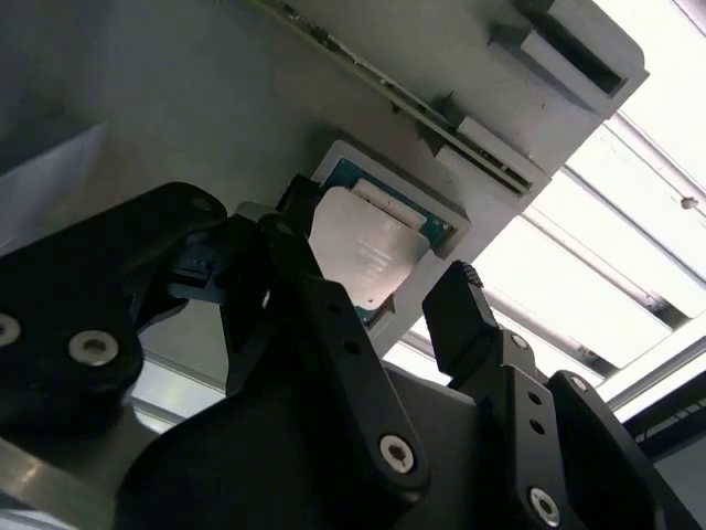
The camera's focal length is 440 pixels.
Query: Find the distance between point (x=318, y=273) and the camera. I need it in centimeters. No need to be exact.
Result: 10 centimeters.
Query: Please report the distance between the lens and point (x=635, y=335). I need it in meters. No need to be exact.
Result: 0.21 meters.
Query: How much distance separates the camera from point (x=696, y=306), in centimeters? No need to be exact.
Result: 20 centimeters.
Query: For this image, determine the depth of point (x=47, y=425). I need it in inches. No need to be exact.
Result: 2 inches.
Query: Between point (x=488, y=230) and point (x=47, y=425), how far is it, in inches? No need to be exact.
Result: 6 inches.
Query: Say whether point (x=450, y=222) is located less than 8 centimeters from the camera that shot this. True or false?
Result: False.
